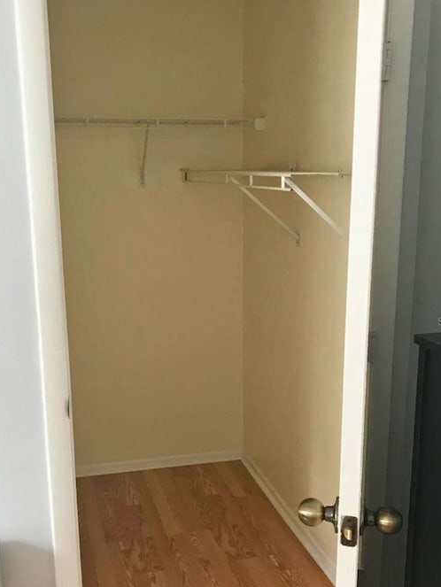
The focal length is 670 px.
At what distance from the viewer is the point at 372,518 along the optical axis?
4.78ft

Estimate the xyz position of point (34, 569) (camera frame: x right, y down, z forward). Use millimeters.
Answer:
(-518, 771, 1818)

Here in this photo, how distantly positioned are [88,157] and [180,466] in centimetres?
166

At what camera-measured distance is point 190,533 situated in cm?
285

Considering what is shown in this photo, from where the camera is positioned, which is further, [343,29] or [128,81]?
[128,81]

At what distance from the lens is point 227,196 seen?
3386 millimetres

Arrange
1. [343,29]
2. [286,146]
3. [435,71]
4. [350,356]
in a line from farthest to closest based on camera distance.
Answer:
[286,146], [343,29], [435,71], [350,356]

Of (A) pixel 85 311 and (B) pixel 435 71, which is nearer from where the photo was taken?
(B) pixel 435 71

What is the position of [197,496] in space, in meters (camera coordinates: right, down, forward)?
(-0.11, 0.98, 3.19)

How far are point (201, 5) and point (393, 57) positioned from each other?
5.47 ft

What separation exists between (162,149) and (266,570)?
6.47 ft

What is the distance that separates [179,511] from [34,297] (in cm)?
169

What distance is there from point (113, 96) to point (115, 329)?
1.12 meters

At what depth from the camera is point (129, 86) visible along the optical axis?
10.4ft

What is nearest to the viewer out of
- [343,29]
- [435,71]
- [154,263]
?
[435,71]

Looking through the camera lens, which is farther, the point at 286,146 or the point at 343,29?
the point at 286,146

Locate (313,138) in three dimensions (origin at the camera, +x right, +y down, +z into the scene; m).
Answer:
(0.35, -0.58, 2.54)

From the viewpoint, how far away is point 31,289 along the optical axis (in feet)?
5.61

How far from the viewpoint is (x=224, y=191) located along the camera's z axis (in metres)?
3.38

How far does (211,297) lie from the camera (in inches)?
136

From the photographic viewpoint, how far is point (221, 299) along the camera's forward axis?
347 cm

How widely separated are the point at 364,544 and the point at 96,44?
2.43 m

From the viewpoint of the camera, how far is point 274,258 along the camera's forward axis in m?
3.01
